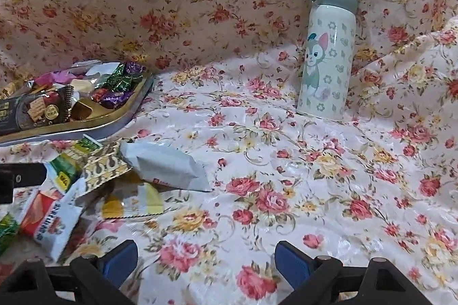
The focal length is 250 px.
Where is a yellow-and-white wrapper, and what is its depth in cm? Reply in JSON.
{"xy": [134, 205], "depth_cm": 20.4}
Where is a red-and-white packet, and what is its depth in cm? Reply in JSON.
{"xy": [48, 220], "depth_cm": 17.7}
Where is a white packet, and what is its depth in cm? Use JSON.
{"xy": [166, 166], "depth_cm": 20.3}
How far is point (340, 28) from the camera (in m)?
0.23
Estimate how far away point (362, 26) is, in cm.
25.4
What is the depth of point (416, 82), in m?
0.21
